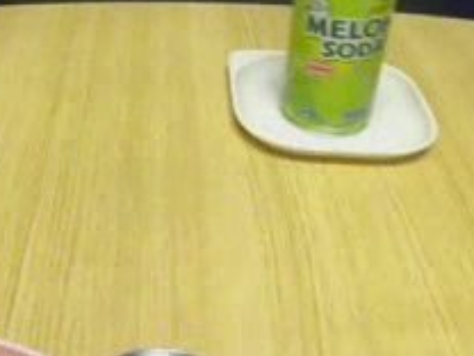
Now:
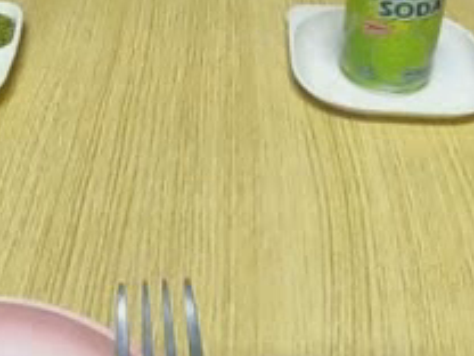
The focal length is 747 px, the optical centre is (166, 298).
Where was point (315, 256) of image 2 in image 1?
[261, 290]
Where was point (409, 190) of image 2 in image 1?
[351, 226]
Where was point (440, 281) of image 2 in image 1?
[387, 313]
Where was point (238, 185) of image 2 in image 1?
[181, 222]
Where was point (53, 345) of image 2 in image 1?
out of view
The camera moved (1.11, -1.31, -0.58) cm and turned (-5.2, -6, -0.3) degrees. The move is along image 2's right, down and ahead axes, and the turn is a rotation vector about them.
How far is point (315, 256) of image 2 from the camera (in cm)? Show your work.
Same point in image 1: (261, 290)
Lens distortion: too large to triangulate
Depth ≈ 36.3 cm
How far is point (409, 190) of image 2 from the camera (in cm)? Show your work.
Same point in image 1: (351, 226)
Lens distortion: too large to triangulate
Depth ≈ 39.0 cm
